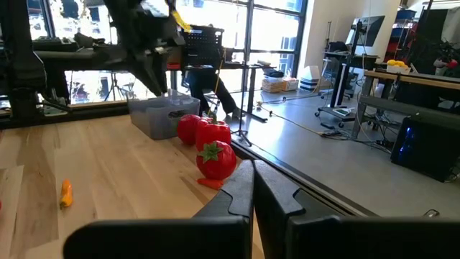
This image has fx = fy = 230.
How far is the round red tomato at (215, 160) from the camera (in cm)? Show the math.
Actual span ~ 6.6 cm
Endpoints: (200, 171), (232, 150)
Span in the image = sqrt((232 - 200)**2 + (171 - 150)**2) = 38 px
Distance from the camera = focal length * actual span / span in the image = 230 * 6.6 / 38 = 39.9 cm
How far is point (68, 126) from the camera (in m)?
0.607
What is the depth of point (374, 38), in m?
2.951
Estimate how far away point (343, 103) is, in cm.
419.9
